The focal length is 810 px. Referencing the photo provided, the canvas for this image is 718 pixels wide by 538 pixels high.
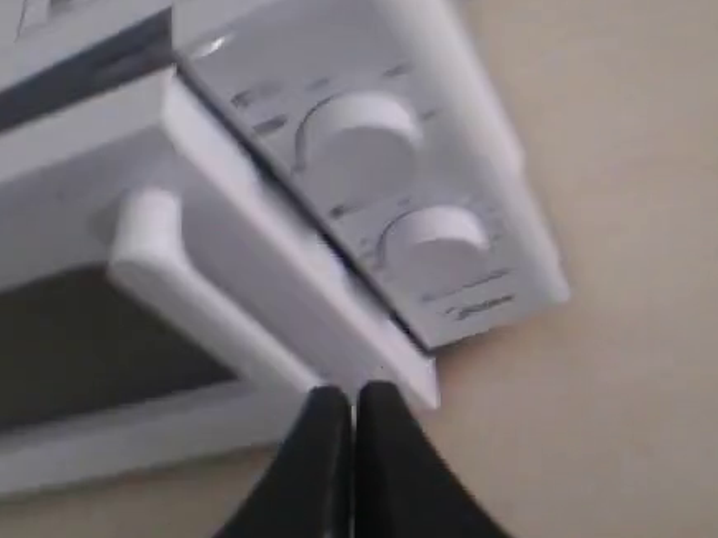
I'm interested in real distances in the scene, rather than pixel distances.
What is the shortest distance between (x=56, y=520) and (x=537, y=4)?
1.593 feet

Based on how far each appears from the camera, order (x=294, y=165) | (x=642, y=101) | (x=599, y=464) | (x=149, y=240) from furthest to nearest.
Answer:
(x=642, y=101)
(x=599, y=464)
(x=294, y=165)
(x=149, y=240)

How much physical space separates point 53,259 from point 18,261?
1.4cm

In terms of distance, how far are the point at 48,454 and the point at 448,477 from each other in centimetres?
41.4

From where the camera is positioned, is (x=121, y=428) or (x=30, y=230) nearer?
(x=30, y=230)

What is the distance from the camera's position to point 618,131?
0.50 m

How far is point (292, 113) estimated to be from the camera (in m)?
0.29

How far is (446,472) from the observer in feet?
0.30

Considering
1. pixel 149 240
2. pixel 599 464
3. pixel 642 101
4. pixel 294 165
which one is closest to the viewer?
pixel 149 240

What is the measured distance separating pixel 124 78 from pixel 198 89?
0.083 ft

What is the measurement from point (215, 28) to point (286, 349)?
14.2 cm

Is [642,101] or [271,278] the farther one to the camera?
[642,101]

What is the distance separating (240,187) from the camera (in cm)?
29.1

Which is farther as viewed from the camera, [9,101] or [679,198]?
[679,198]

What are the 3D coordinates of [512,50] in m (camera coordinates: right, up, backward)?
(0.111, 0.158, -0.583)

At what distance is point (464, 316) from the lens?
0.42 meters

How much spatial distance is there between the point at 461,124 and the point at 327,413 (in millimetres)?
220

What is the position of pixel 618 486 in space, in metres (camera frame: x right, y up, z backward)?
(0.120, -0.100, -0.386)

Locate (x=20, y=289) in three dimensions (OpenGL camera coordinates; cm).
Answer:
(-13.7, -0.8, -33.2)

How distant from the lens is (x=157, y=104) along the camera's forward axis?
0.26 metres

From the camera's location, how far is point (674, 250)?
0.44 m

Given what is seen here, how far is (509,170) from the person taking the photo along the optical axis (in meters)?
0.35

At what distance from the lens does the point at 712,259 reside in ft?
1.40
